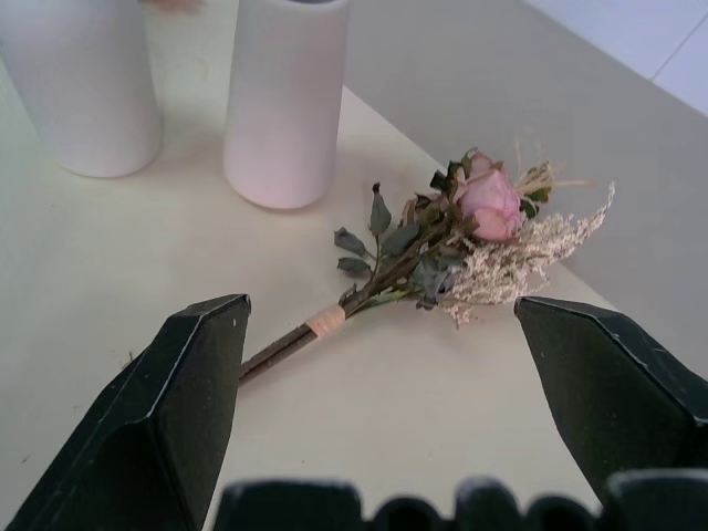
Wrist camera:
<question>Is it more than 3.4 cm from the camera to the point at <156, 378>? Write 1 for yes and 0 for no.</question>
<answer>1</answer>
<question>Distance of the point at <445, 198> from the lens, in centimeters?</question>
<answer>The depth is 28.0 cm.</answer>
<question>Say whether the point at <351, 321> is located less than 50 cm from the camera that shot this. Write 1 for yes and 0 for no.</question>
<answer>1</answer>
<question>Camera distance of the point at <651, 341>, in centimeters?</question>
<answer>Approximately 7.0 cm.</answer>
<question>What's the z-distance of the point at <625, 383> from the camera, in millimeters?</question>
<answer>Estimated at 67 mm.</answer>
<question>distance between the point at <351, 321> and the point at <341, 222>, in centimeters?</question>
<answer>I get 8.4 cm.</answer>
